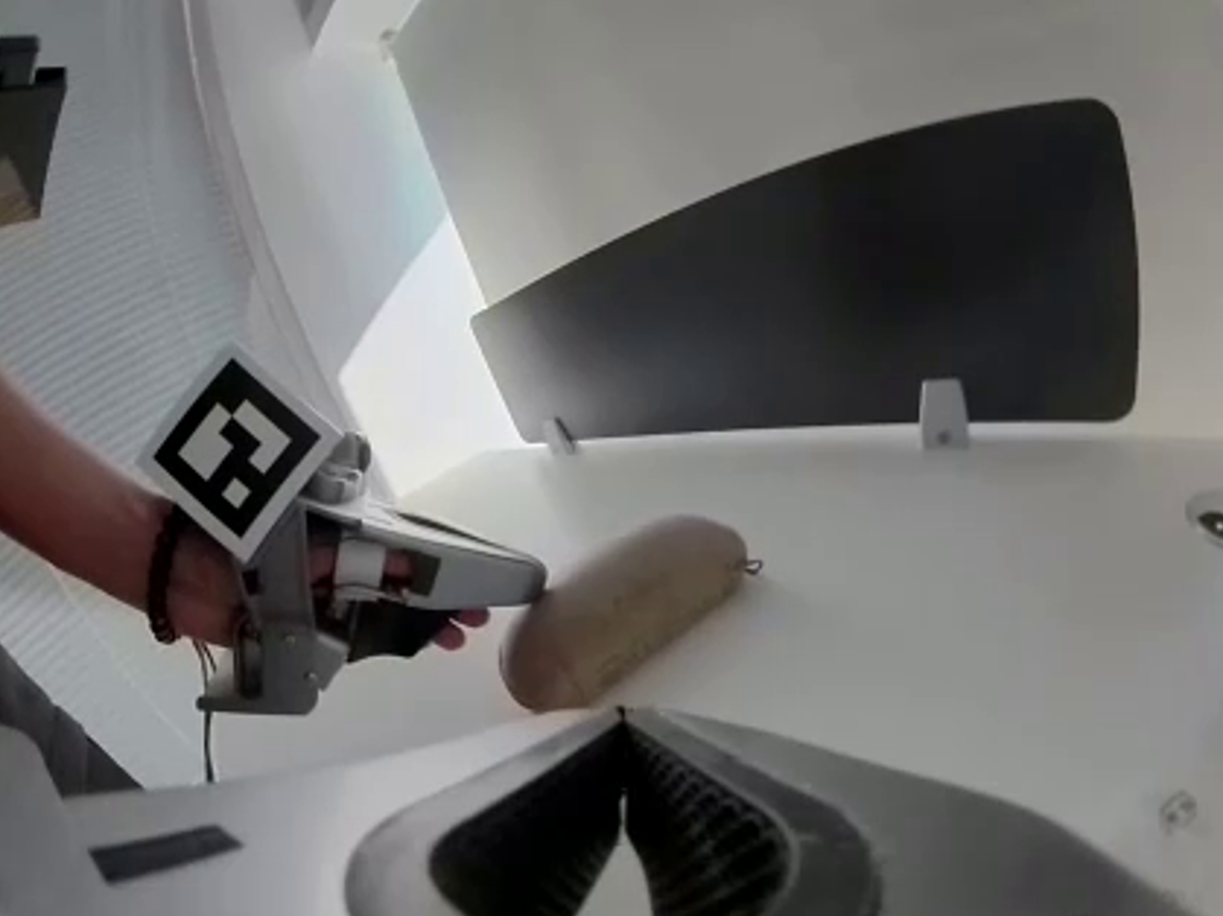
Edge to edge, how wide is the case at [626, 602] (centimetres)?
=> Around 6.7 cm across.
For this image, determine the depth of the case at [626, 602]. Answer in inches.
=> About 9.4 in from the camera.
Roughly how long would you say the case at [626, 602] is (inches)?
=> Somewhere around 6.3 in.
